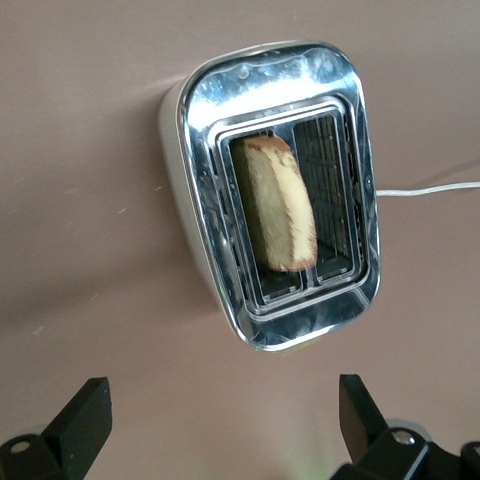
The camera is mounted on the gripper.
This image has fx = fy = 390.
distance gripper fingertips→the toaster seen at (228,90)?

~0.194 m

